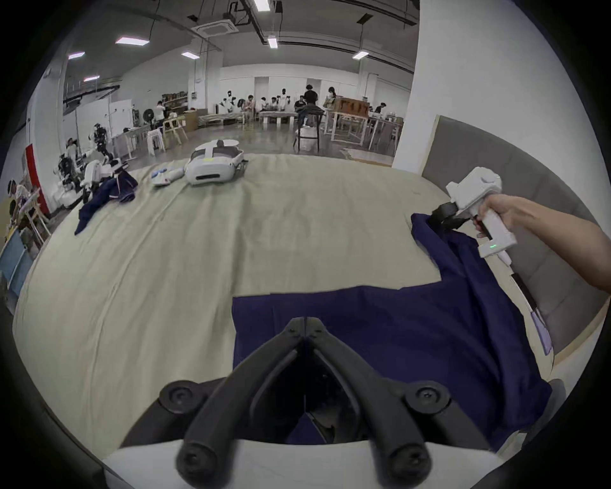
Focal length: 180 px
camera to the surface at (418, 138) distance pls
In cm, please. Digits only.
91.7
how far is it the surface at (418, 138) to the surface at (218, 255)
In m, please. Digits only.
1.318
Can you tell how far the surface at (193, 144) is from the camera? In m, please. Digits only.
2.995
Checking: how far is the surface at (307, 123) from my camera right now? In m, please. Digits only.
2.484
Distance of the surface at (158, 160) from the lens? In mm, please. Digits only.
2253
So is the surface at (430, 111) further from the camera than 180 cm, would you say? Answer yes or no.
no
